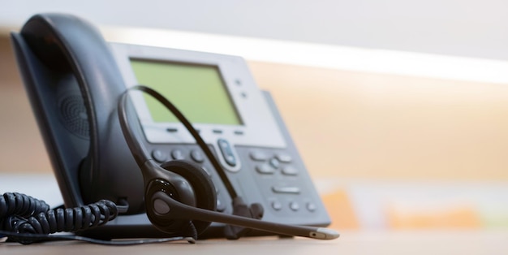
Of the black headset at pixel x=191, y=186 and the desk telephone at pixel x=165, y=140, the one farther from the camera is the desk telephone.
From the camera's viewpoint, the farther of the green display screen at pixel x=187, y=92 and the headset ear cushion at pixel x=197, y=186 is the green display screen.
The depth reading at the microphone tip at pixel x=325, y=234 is 25.4 in.
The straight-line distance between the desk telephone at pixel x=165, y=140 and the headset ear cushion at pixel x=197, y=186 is 5.7 in.
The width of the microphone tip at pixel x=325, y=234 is 0.3 in.
